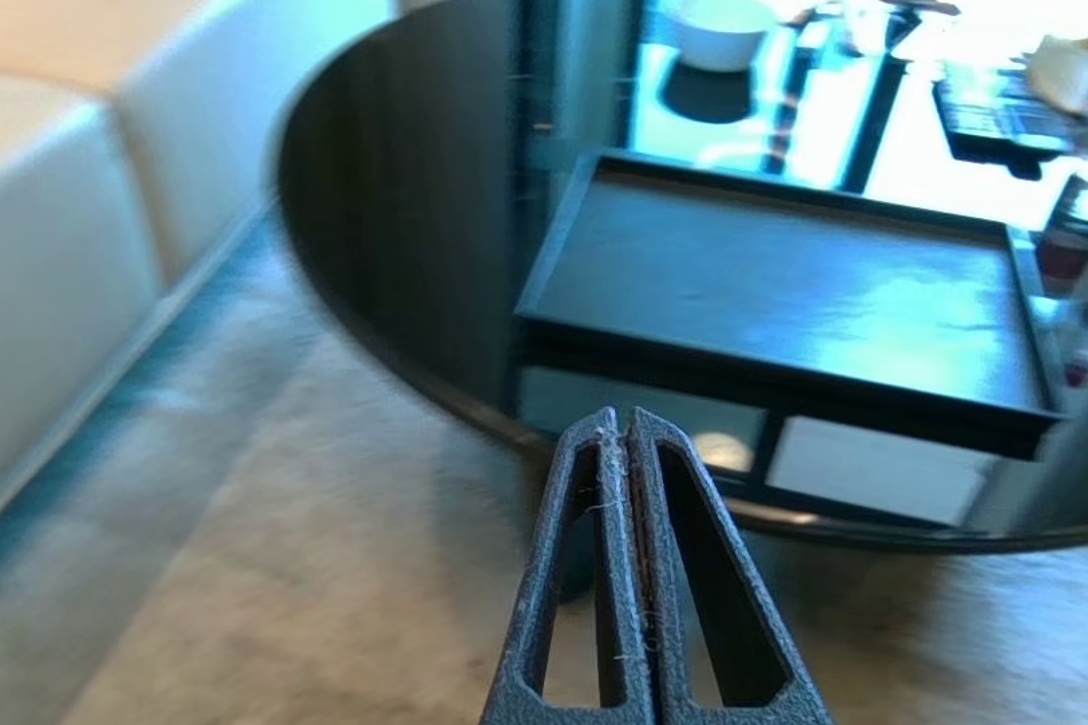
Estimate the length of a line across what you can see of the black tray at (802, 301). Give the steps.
Physical size ≈ 36.5 cm
Opposite edges: (541, 252), (1047, 347)
Size in pixels = √((1047 - 541)² + (347 - 252)²) = 515 px
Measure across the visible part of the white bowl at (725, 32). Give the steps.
Physical size ≈ 9.4 cm
Opposite edges: (675, 32), (766, 32)
Size in pixels = 766 - 675 = 91 px
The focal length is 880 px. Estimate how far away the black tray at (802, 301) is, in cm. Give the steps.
Distance from the camera = focal length · physical size / size in pixels = 880 · 36.5 / 515 = 62.4 cm
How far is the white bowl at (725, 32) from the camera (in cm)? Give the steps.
Distance from the camera = focal length · physical size / size in pixels = 880 · 9.4 / 91 = 90.9 cm
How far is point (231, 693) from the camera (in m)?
0.909
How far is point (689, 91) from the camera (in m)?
0.900
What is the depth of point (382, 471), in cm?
112.2
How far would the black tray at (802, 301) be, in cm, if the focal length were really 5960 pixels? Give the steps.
Distance from the camera = focal length · physical size / size in pixels = 5960 · 36.5 / 515 = 422.4 cm
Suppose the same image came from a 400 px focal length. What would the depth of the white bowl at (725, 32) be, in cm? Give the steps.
Distance from the camera = focal length · physical size / size in pixels = 400 · 9.4 / 91 = 41.3 cm
